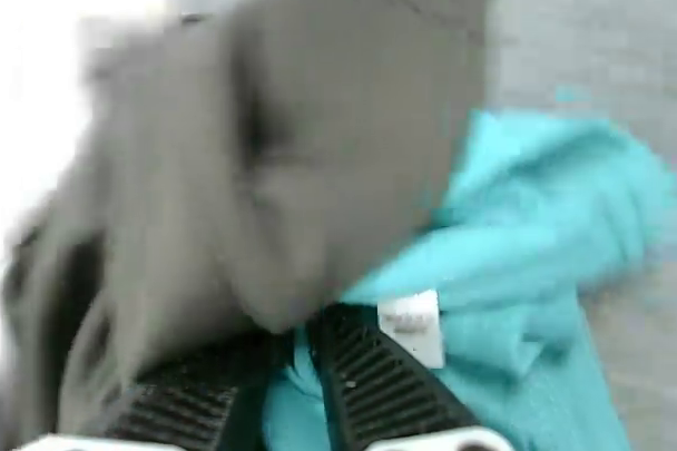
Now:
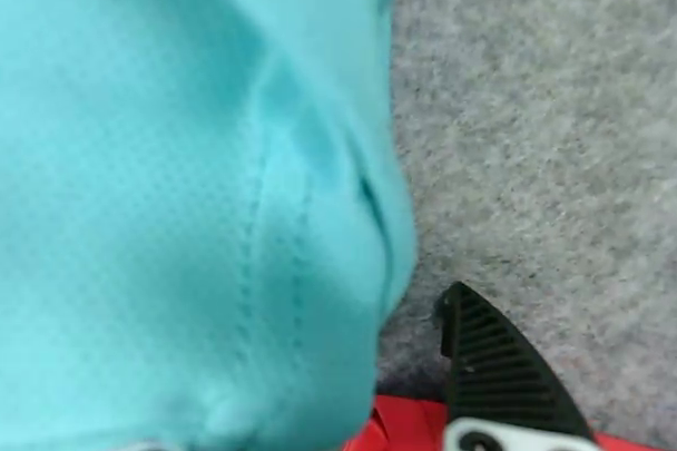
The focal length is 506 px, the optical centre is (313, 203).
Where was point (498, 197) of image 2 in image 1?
out of view
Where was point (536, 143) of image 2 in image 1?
out of view
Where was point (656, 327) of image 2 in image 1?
out of view
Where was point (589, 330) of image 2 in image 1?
out of view
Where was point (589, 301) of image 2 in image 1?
out of view
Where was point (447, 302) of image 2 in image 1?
on the gripper
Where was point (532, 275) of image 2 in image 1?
out of view
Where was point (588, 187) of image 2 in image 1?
out of view
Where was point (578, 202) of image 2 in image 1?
out of view
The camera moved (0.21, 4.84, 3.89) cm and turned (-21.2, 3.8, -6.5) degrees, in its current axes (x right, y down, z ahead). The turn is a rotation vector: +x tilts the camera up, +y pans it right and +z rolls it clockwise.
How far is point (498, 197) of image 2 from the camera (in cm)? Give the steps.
Match in image 1: out of view, so can't triangulate
Estimated depth ≈ 11.2 cm
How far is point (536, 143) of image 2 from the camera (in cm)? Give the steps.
Match in image 1: out of view, so can't triangulate
Estimated depth ≈ 10.9 cm
